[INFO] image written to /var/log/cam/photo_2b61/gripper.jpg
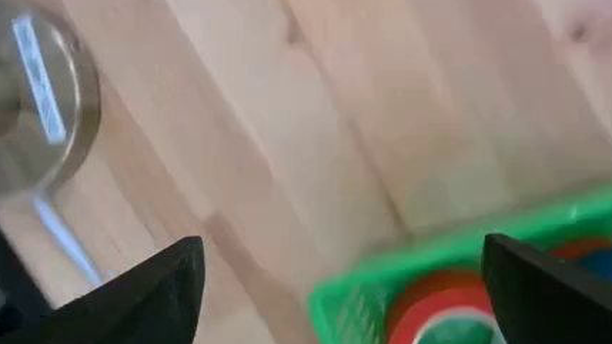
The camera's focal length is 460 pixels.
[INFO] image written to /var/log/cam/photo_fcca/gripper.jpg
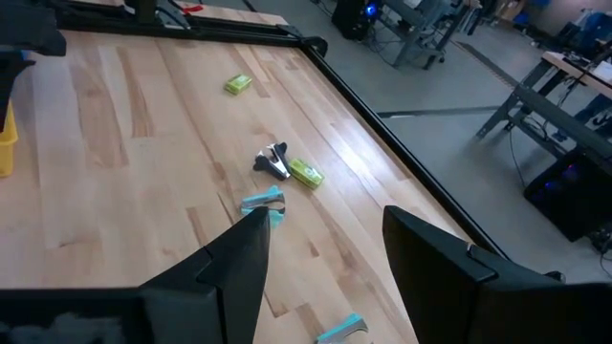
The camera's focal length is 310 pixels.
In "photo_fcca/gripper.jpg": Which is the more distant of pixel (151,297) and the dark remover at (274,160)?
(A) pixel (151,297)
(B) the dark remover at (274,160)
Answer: B
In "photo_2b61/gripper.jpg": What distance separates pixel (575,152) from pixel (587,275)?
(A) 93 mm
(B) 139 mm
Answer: B
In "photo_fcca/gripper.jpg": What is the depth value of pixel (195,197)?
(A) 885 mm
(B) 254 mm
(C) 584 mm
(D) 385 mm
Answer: D
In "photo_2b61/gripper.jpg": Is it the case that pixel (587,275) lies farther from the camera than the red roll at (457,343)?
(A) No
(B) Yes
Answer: A
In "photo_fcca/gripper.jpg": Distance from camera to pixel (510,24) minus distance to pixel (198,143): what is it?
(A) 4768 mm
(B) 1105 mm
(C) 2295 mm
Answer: A
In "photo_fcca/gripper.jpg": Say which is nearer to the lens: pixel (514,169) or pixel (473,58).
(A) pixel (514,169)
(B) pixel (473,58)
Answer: A
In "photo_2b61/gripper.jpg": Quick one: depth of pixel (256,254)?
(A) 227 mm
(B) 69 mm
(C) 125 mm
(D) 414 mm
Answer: A
